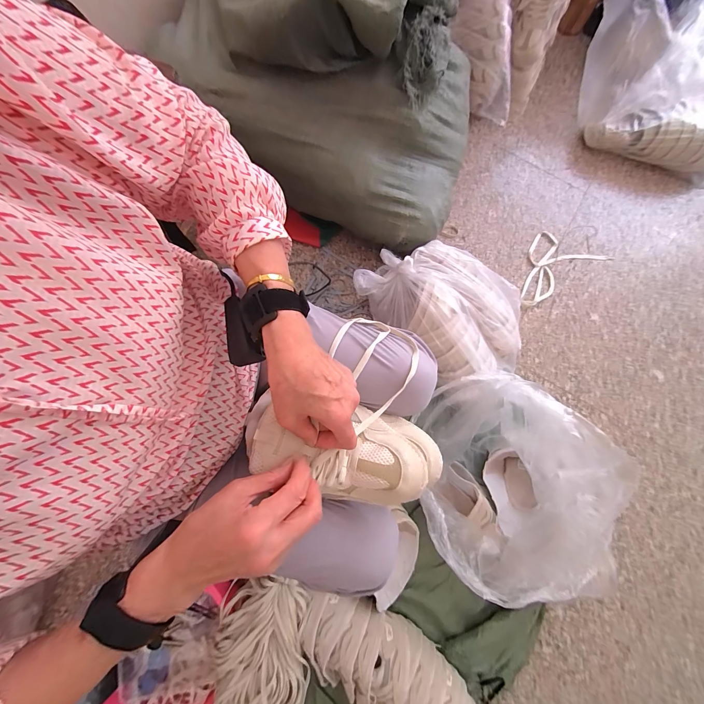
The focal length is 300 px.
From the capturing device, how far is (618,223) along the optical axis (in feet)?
3.078

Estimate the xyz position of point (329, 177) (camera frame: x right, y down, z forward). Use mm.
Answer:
(-47, -375, 646)

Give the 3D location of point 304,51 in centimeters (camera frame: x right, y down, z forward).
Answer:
(-8.3, -52.2, 52.4)

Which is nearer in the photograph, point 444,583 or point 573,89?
point 444,583

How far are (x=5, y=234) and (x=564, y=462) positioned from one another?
0.711m

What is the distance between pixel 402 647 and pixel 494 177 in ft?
4.061

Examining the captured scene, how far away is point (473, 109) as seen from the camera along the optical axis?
35.19 inches

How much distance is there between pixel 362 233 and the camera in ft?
2.533

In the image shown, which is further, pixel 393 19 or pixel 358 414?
pixel 393 19

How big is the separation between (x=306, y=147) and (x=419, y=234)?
0.308 metres

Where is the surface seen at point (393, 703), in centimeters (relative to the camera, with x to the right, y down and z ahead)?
(7.7, 65.9, 56.5)

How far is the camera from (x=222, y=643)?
58.9cm

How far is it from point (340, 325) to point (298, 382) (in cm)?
15.2

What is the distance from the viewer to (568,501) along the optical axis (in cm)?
50.1

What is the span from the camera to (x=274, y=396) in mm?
280

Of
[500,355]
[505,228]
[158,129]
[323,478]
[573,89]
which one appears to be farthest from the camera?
[573,89]

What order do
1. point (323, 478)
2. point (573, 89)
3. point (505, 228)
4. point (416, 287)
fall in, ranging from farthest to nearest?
point (573, 89), point (505, 228), point (416, 287), point (323, 478)

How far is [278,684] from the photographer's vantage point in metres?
0.567

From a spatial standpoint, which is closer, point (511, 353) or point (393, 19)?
point (393, 19)

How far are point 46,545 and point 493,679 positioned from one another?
2.973ft

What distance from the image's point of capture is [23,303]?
0.171 metres

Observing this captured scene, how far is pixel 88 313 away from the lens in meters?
0.201

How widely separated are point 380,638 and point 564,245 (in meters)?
1.121
